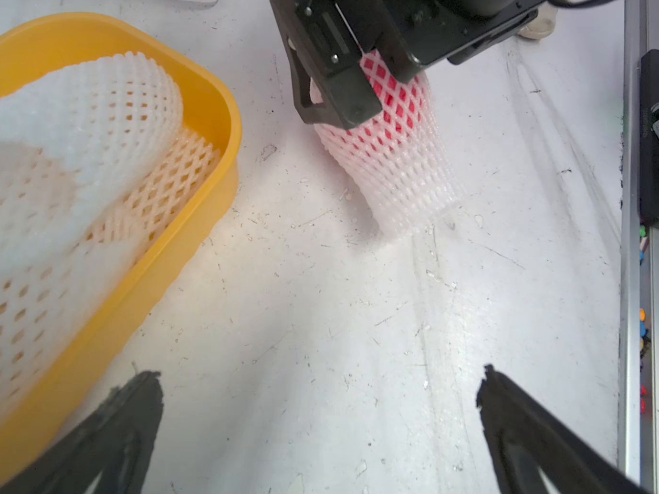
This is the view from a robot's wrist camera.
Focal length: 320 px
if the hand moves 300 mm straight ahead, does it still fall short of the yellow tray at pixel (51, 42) no
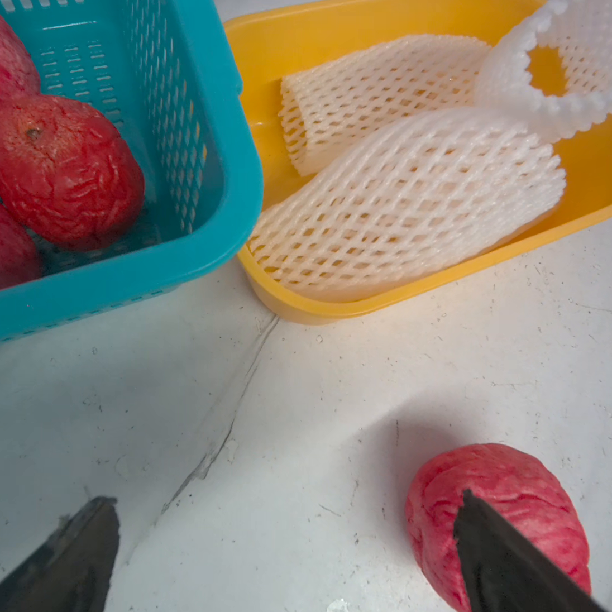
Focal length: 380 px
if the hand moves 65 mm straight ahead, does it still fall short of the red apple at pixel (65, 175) yes
